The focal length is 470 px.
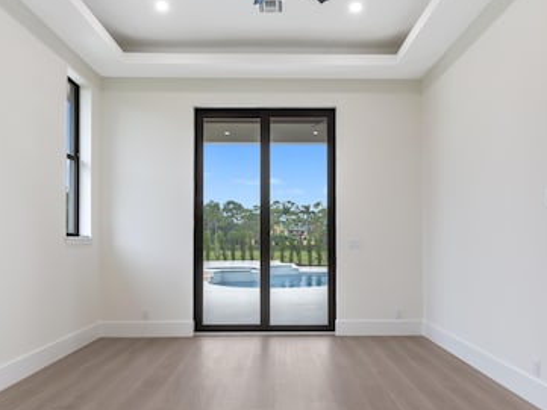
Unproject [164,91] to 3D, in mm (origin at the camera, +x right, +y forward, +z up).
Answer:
(-1193, 5269, 1231)

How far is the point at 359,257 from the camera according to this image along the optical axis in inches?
201

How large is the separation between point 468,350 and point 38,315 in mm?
3563

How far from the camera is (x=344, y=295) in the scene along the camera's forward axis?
508 centimetres

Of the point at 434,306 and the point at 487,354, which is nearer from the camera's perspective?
the point at 487,354

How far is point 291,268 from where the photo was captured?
531 cm

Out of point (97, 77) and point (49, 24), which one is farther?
point (97, 77)

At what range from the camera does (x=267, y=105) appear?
530 centimetres

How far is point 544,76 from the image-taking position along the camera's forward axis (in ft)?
9.50

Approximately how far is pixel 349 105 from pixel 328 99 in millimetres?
246

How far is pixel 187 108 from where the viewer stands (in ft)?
17.3

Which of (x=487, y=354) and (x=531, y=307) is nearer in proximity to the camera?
(x=531, y=307)

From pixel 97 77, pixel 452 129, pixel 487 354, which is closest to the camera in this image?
pixel 487 354

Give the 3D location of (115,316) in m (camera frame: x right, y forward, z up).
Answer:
(-1.71, 5.03, -1.23)

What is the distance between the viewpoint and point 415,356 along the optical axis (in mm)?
4086

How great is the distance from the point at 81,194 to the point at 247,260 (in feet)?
6.24

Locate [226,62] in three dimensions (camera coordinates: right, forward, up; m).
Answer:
(-0.47, 4.84, 1.42)

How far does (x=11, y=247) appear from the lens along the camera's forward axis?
134 inches

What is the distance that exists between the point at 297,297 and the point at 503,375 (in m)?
2.50

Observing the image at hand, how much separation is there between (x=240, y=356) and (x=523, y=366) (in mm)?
2291

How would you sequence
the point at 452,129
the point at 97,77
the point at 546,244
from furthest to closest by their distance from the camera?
the point at 97,77 > the point at 452,129 > the point at 546,244

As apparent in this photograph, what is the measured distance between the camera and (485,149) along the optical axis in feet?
12.0

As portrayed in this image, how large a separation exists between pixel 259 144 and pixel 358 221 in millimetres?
1432
